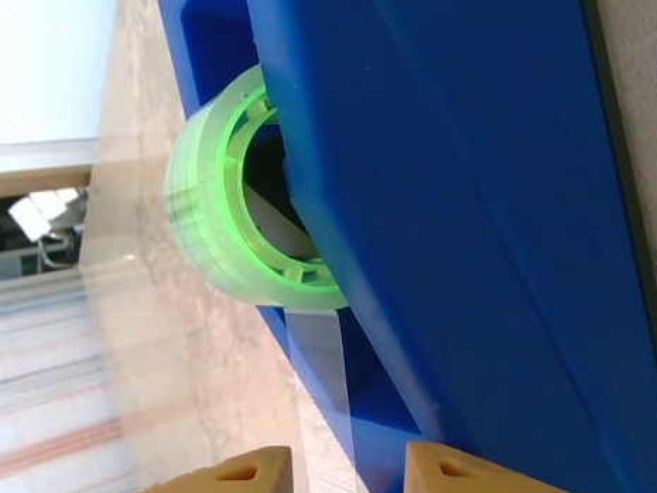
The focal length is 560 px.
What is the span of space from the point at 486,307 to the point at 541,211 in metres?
0.020

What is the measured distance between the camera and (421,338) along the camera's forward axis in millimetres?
81

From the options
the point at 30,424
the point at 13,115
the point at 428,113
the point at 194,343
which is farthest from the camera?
the point at 30,424

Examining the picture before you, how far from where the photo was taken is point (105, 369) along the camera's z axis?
0.907m

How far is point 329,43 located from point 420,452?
62 millimetres

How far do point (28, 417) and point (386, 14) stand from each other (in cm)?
93.8

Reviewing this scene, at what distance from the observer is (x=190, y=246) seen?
9.2cm

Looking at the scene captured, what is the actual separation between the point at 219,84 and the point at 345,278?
0.054 m

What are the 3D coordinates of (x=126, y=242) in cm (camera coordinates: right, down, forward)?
(-19.4, -0.4, 54.3)

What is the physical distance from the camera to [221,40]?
0.371ft

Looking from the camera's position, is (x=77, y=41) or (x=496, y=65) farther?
(x=77, y=41)

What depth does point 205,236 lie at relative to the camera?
86 millimetres

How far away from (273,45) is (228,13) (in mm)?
35

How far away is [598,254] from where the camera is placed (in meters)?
0.097

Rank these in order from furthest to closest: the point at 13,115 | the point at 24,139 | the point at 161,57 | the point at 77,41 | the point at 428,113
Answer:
the point at 24,139 → the point at 13,115 → the point at 77,41 → the point at 161,57 → the point at 428,113

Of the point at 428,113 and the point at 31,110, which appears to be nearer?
the point at 428,113

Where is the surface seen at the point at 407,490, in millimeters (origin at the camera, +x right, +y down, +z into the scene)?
(13, 40, 88)

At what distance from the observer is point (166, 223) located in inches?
16.12

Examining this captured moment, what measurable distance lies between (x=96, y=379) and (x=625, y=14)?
93.8cm

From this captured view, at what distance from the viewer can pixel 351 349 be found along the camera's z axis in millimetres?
112

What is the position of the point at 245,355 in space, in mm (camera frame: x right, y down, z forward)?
(-48, 62, 318)

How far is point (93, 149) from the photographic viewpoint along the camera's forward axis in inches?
28.42
